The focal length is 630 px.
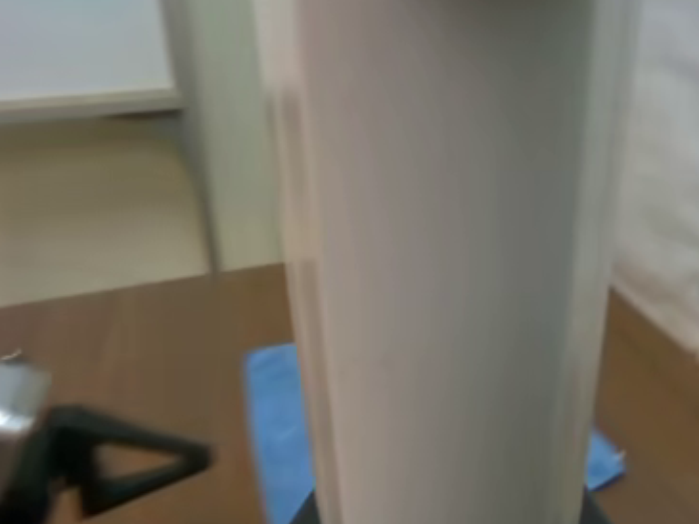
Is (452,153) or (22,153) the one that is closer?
(452,153)

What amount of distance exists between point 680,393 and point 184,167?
1.138 m

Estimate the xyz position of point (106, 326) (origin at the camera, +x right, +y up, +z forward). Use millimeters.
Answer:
(-288, -78, 809)

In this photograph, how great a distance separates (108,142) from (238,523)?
1.061 metres

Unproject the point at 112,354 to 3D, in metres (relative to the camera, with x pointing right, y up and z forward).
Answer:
(-0.263, -0.106, 0.756)

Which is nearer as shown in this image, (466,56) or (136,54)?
(466,56)

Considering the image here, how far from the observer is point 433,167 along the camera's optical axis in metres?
0.047

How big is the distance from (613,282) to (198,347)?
534 mm

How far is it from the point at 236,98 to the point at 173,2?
0.687 ft

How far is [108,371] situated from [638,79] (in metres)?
0.693

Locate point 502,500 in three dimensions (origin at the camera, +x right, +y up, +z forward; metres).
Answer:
(0.014, -0.022, 0.057)

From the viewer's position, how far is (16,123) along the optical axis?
1346 mm

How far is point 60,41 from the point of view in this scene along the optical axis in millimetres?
1254

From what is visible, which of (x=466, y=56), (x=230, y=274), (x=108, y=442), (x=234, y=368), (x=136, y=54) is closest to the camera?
(x=466, y=56)

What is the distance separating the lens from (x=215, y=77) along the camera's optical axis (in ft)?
4.391

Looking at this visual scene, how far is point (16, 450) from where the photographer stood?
27.1cm

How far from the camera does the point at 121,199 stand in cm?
146.2

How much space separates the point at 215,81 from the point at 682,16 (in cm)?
95.3

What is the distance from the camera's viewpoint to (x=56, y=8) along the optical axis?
1.228 metres

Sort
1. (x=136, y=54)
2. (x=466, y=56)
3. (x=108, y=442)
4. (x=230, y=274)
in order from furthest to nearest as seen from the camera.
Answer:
(x=136, y=54) > (x=230, y=274) > (x=108, y=442) > (x=466, y=56)

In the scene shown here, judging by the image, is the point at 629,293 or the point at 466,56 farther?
the point at 629,293

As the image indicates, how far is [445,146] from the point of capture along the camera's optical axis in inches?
1.83

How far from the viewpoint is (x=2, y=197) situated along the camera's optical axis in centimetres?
142.4
